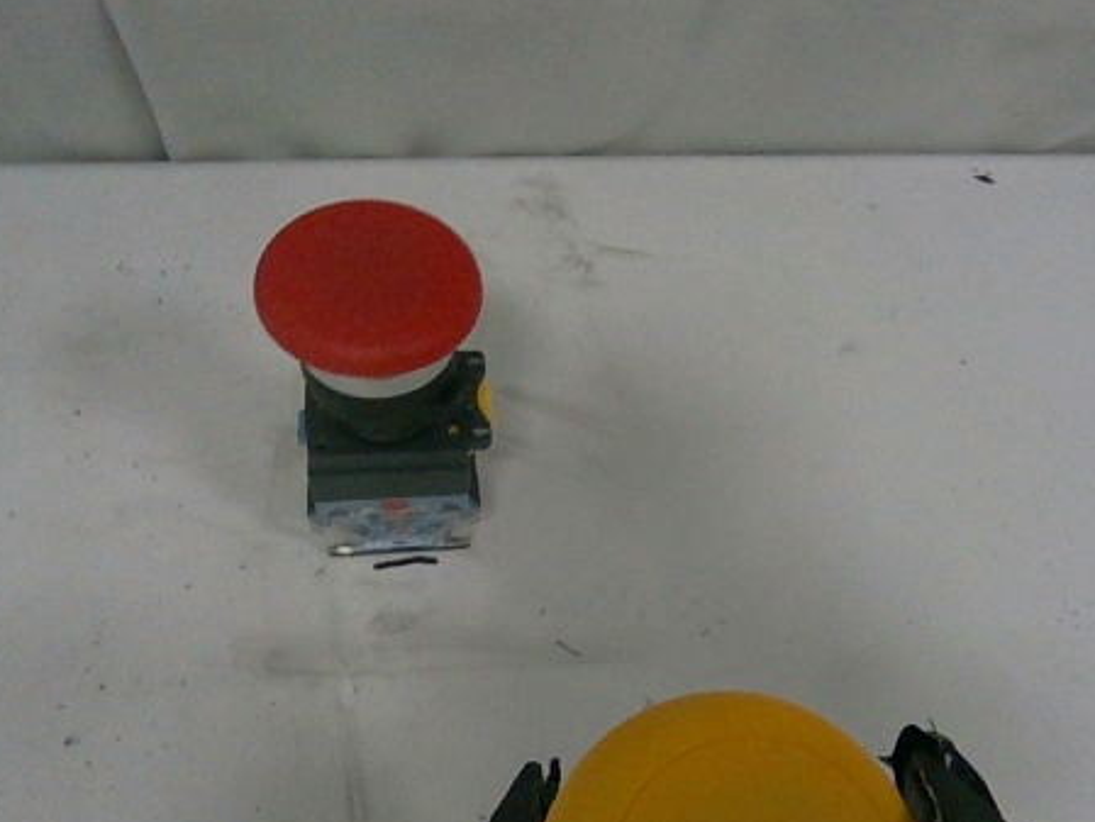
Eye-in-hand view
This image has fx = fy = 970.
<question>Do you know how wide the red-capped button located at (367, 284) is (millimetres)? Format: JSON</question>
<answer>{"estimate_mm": 38}</answer>
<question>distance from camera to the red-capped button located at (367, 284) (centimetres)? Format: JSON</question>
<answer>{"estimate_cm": 16.7}</answer>
